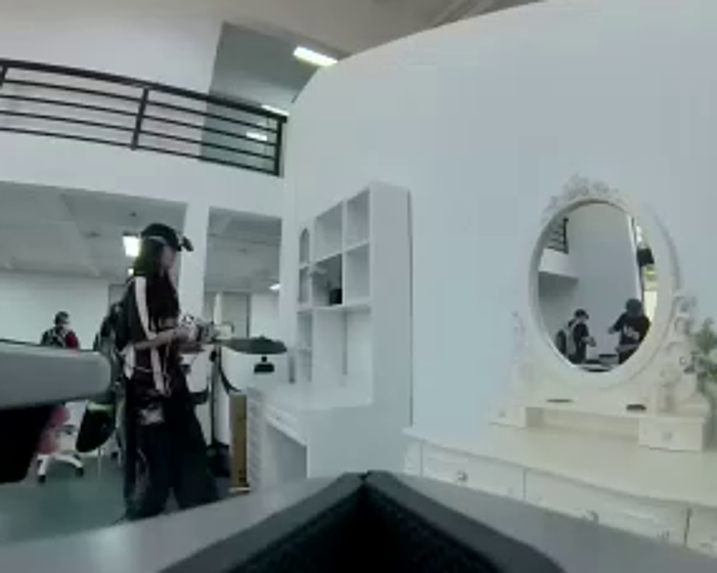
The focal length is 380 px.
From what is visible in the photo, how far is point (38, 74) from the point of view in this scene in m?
2.886

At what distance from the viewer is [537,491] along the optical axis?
0.843 m

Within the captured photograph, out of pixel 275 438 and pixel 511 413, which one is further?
pixel 275 438

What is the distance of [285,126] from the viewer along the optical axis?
13.295 ft

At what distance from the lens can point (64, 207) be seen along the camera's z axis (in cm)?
337.0

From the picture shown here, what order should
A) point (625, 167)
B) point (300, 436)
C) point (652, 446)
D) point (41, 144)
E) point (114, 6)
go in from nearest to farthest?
point (652, 446) → point (625, 167) → point (300, 436) → point (41, 144) → point (114, 6)

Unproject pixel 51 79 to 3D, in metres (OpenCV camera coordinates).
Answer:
(-3.109, -2.091, 2.954)

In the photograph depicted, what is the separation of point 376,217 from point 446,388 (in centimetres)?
93.0

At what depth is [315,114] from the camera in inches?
130.58

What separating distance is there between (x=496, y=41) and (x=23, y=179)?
12.845ft

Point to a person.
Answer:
(149, 375)

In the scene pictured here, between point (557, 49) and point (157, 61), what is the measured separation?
4155 mm

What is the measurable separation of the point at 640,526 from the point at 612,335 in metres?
0.652

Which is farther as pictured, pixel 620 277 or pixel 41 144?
pixel 41 144

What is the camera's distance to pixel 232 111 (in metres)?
3.929

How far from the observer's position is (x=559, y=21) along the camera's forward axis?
4.219 feet

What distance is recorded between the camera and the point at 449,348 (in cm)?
171.6

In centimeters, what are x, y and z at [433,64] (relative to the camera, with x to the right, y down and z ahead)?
(42.5, -126.5, 195.1)
